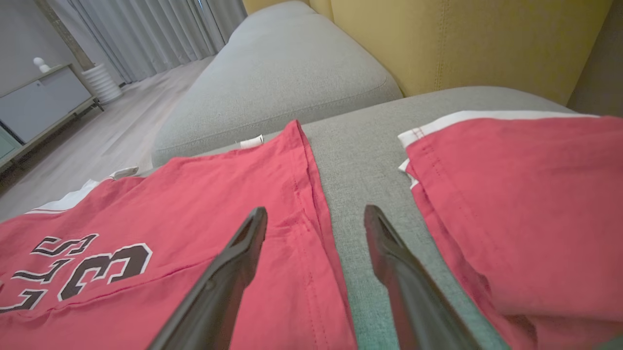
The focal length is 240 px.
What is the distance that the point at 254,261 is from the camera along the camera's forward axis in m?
0.087

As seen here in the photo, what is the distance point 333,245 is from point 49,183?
204.6cm

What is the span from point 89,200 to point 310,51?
1.869ft

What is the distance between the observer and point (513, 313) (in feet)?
0.323

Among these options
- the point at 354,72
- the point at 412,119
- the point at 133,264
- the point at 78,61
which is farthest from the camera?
the point at 78,61

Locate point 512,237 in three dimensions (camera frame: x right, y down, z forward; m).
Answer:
(0.101, 0.022, 0.117)

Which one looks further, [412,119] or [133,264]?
[412,119]

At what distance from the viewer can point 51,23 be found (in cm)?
210.2

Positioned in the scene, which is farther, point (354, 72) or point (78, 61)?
point (78, 61)

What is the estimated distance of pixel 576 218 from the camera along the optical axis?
110 mm

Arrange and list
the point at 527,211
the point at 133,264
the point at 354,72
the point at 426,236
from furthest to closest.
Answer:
the point at 354,72 > the point at 133,264 > the point at 426,236 > the point at 527,211

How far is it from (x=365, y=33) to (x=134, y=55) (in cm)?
359.6

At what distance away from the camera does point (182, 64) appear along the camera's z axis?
3100 millimetres

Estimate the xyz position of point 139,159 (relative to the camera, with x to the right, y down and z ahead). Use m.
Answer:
(-0.933, -0.191, 1.283)

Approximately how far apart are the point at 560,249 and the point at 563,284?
17mm

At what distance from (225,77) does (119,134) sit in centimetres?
160.3

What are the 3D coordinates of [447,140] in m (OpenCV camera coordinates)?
(0.099, -0.040, 0.174)

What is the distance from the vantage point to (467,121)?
0.570 ft

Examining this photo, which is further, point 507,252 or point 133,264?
point 133,264

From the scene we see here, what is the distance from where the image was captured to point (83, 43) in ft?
8.535

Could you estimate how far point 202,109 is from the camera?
1.686 ft

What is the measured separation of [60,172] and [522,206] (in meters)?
2.210

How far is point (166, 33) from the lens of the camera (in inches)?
112.89
